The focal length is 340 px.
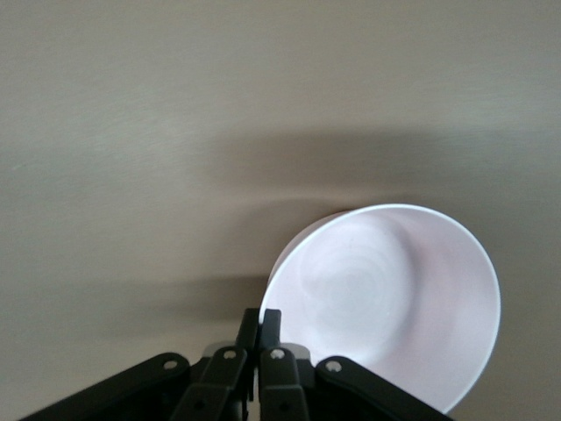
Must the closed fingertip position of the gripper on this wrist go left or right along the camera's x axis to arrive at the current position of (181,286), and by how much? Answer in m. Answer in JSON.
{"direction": "left", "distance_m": 0.050}

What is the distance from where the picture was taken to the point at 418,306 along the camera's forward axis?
0.645ft

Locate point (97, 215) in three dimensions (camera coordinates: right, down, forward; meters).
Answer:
(-0.105, 0.001, 0.192)

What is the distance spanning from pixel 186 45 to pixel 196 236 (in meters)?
0.10

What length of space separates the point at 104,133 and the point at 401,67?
16.6cm

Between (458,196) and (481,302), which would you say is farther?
(458,196)

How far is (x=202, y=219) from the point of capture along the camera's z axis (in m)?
0.20

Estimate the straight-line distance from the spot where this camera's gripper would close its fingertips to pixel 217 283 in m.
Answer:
0.05

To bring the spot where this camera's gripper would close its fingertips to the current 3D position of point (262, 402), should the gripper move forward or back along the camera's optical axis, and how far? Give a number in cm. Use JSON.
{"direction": "back", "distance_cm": 7.4}

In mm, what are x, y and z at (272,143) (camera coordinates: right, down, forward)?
(-6, -39, 189)

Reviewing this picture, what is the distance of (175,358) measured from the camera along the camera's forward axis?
11.5cm

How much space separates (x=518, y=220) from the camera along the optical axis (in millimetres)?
203

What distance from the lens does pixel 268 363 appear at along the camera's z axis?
11.5 cm

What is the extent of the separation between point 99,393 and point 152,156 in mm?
124

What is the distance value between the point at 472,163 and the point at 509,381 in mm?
149

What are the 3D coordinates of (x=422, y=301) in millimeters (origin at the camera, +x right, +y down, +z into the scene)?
(80, 50, 195)

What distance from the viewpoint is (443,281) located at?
18.3 cm

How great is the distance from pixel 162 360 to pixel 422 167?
164 millimetres

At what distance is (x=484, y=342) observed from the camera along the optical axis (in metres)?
0.17

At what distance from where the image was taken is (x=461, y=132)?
0.629 ft

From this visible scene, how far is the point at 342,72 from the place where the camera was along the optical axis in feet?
0.60

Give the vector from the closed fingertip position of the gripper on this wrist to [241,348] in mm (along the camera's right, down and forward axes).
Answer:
(-5, -13, -40)

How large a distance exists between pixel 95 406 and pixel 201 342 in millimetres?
120

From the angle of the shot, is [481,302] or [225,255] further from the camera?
[225,255]
